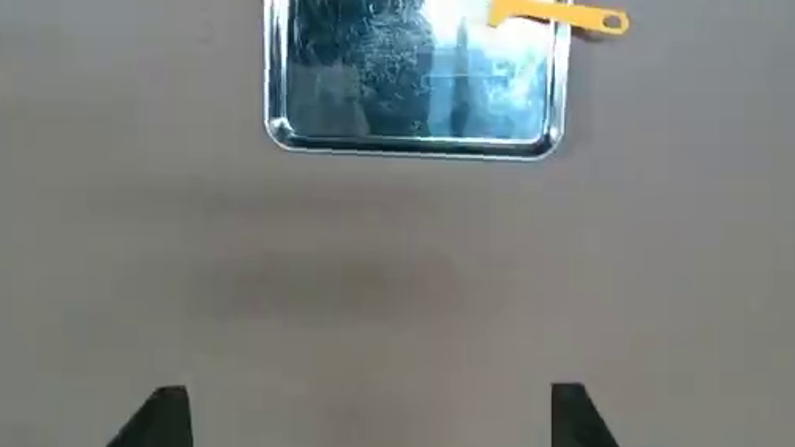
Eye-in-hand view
The distance from the fingertips to the metal tray near (x=384, y=59) is 426 mm.
